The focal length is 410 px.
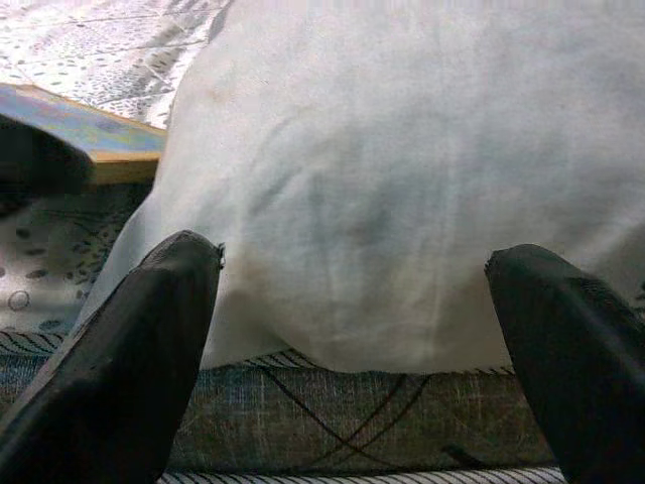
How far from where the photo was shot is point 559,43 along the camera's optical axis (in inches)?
4.12

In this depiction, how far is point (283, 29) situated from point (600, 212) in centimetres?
11.1

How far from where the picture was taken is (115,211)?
231 millimetres

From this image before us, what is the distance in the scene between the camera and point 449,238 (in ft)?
0.37

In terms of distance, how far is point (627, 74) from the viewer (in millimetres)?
102

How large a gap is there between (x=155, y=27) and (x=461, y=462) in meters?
0.52

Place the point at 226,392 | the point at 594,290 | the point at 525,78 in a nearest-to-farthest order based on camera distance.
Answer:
the point at 594,290 → the point at 525,78 → the point at 226,392

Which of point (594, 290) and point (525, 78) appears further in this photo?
point (525, 78)

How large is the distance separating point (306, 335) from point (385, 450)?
0.09 meters

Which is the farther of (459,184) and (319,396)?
(319,396)

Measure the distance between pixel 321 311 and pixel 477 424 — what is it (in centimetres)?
11.0

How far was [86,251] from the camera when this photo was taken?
20.7 centimetres

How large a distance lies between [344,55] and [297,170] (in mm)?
39

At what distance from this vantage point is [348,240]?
0.12 m

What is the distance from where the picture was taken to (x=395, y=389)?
178 millimetres

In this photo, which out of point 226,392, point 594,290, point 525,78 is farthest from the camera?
point 226,392

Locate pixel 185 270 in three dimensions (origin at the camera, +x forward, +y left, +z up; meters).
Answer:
(0.077, 0.025, -0.006)

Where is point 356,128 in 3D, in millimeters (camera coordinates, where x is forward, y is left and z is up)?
(114, -10, 31)

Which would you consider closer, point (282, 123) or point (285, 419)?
point (282, 123)

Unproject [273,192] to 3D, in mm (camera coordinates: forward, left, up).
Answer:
(117, 13, 13)

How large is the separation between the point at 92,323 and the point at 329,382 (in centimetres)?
12.9

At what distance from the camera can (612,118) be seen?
0.10m

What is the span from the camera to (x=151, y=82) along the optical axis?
371mm
